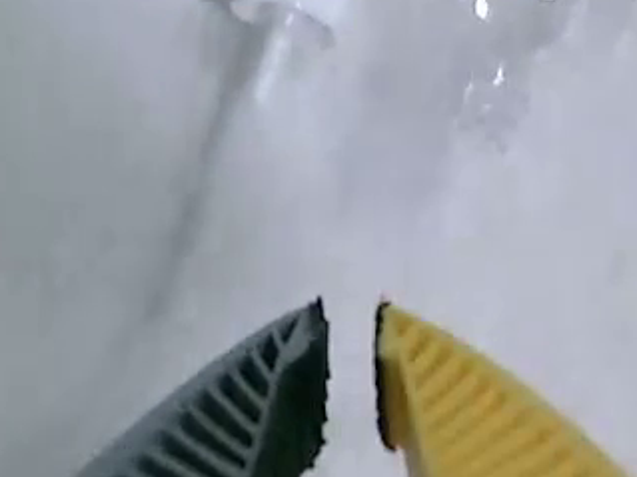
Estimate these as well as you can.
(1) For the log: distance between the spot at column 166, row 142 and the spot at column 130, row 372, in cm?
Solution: 4.9
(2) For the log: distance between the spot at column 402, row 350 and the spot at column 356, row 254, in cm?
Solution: 7.3
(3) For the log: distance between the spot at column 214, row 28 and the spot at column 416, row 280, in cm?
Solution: 7.2
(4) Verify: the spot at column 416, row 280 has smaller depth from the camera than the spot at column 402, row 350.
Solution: No.
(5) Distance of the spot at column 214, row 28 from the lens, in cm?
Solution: 20.1
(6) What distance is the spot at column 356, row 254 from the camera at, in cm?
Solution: 19.1
